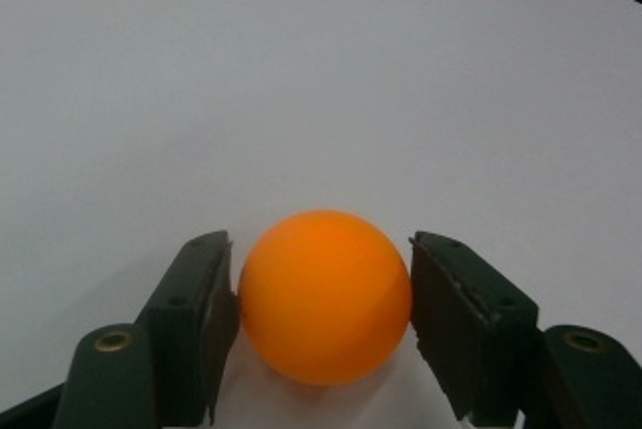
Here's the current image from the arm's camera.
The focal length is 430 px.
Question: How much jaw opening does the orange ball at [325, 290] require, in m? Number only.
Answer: 0.034

